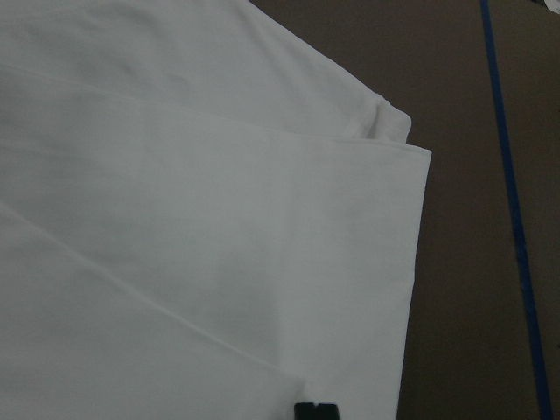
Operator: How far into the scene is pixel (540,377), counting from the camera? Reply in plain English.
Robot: The distance between the camera and pixel (540,377) comes out to 25.4 cm.
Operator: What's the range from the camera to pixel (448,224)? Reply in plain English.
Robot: Pixel (448,224) is at a depth of 27.0 cm.
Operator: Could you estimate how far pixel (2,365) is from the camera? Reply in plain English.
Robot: The distance between the camera and pixel (2,365) comes out to 15.8 cm.
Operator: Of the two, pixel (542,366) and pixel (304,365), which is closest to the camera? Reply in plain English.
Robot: The nearer to the camera, of pixel (542,366) and pixel (304,365), is pixel (304,365).
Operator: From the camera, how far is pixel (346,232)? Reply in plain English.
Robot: Along the camera's viewing axis, pixel (346,232) is 23.1 cm out.
